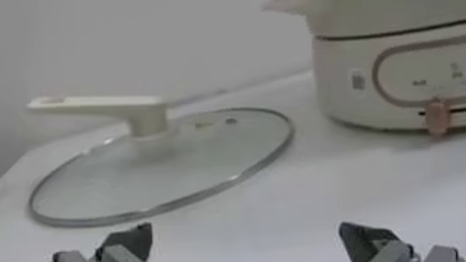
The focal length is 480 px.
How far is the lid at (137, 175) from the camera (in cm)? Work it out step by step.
Actual size: about 27.1 cm
Edges: (30, 210), (291, 127)
Apparent size = sqrt((291 - 30)^2 + (210 - 127)^2) = 274 px
Distance from the camera = focal length * actual size / apparent size = 480 * 27.1 / 274 = 47.5 cm
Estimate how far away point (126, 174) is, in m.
0.481
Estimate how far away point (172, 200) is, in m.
0.392
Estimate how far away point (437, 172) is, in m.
0.330
